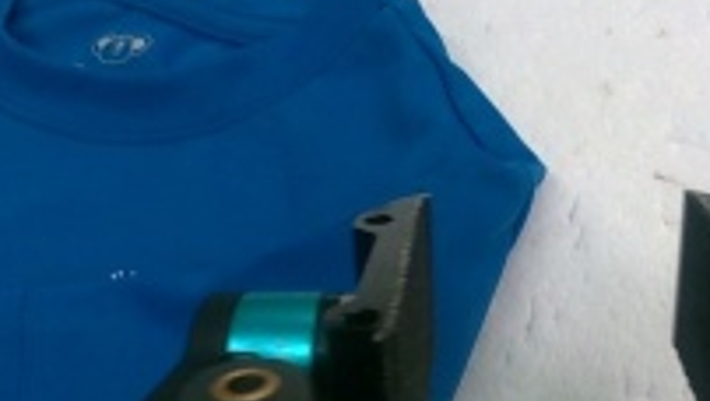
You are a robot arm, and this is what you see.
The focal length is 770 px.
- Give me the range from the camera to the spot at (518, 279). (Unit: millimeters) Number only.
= 146
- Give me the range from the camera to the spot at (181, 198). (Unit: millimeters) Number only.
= 175
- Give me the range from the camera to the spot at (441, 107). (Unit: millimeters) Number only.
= 162
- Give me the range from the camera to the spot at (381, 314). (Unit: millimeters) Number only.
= 79
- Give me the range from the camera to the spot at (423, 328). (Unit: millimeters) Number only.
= 96
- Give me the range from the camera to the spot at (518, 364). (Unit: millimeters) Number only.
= 136
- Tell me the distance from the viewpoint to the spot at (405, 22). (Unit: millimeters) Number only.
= 173
